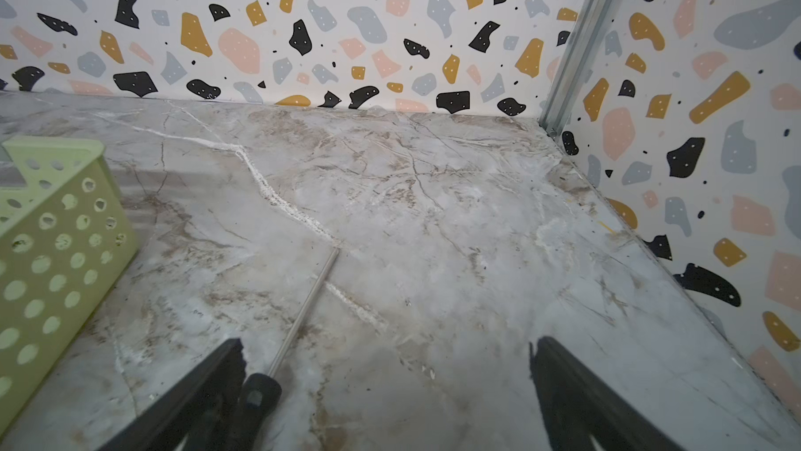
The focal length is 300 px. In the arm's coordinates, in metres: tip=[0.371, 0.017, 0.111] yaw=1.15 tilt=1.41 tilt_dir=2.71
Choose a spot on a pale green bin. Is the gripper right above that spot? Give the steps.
Pale green bin: pixel (52, 233)
Spot straight below the gripper: below the image
Offset right in the image ≈ -0.178 m
Offset up in the image ≈ 0.069 m
Image right, in the arm's axes = (cos(yaw), sin(yaw)) = (cos(1.15), sin(1.15)) = (0.408, 0.913)
Image up, in the arm's axes = (-sin(yaw), cos(yaw)) = (-0.913, 0.408)
Move = offset right × image right + offset up × image up = -0.178 × (0.408, 0.913) + 0.069 × (-0.913, 0.408) = (-0.136, -0.134) m
Target = tip + move = (0.371, 0.017) + (-0.136, -0.134) = (0.235, -0.117) m
Length of the move = √((-0.136)² + (-0.134)²) = 0.191 m
Lined up (within 0.02 m)? 0.191 ≥ 0.02, so no
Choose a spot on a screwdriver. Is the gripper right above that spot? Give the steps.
Screwdriver: pixel (262, 389)
Spot straight below the gripper: below the image
Offset right in the image ≈ -0.058 m
Offset up in the image ≈ 0.020 m
Image right, in the arm's axes = (cos(yaw), sin(yaw)) = (cos(1.15), sin(1.15)) = (0.408, 0.913)
Image up, in the arm's axes = (-sin(yaw), cos(yaw)) = (-0.913, 0.408)
Move = offset right × image right + offset up × image up = -0.058 × (0.408, 0.913) + 0.020 × (-0.913, 0.408) = (-0.042, -0.045) m
Target = tip + move = (0.371, 0.017) + (-0.042, -0.045) = (0.329, -0.028) m
Length of the move = √((-0.042)² + (-0.045)²) = 0.062 m
Lined up (within 0.02 m)? 0.062 ≥ 0.02, so no
